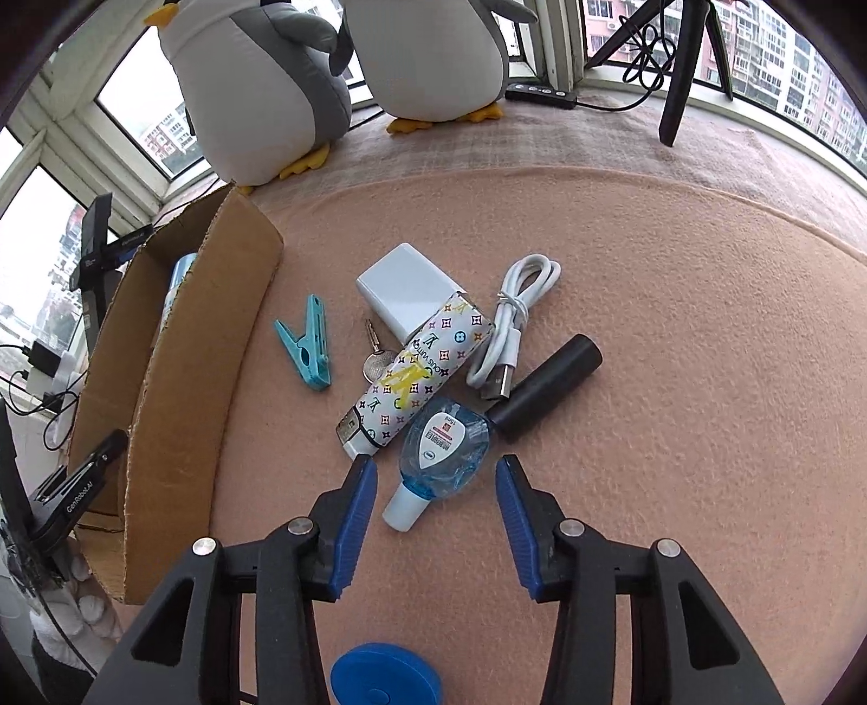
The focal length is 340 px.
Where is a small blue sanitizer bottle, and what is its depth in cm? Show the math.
Pixel: (442, 456)
Edge pixels: (401, 454), (465, 484)
Size in the image = sqrt((465 - 401)**2 + (484 - 454)**2) = 71 px
True size ~ 2.7 cm
Depth = focal length * true size / size in the image = 340 * 2.7 / 71 = 12.9 cm
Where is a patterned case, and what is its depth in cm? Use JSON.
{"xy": [419, 373], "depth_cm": 12.9}
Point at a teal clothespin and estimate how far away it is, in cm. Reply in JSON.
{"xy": [309, 344], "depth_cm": 16.2}
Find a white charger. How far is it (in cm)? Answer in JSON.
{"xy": [403, 293], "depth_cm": 14.5}
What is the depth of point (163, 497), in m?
0.12
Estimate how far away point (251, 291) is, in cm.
18.4
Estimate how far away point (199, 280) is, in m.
0.14
